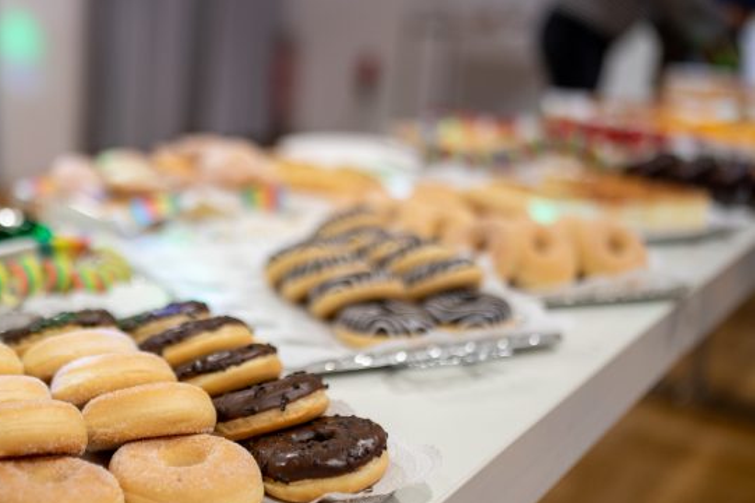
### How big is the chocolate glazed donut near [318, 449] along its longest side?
I'd guess 0.077 m.

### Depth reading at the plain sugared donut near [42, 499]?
Its depth is about 0.764 m.

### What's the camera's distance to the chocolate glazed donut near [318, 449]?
I'd say 0.842 m.

